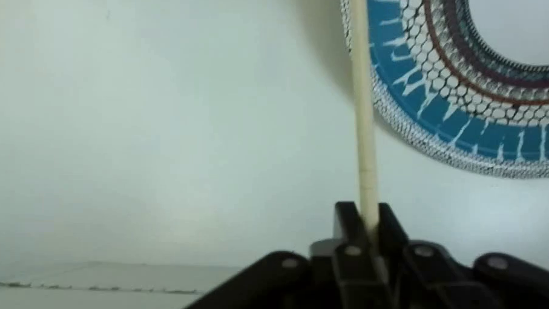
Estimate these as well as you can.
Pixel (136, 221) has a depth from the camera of 55.7 centimetres.
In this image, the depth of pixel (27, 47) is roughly 55.6 centimetres.
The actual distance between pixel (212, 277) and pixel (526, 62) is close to 40.9 centimetres.
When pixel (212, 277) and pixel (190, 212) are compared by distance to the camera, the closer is pixel (212, 277).
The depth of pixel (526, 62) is 47.8 centimetres.
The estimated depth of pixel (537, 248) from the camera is 53.3 centimetres.
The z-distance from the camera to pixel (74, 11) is 55.1 centimetres.
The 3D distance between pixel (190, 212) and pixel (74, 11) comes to 28.1 centimetres.
